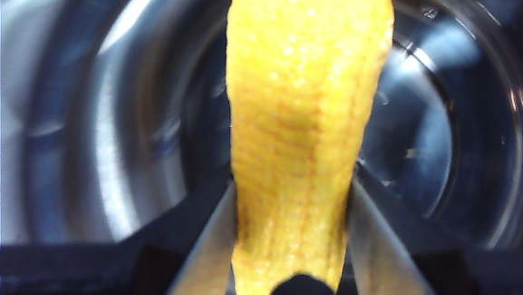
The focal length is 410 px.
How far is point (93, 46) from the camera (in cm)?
17.4
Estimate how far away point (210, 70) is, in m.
0.217
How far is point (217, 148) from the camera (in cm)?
22.5
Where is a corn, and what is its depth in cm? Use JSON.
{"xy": [311, 12], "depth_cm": 9.1}
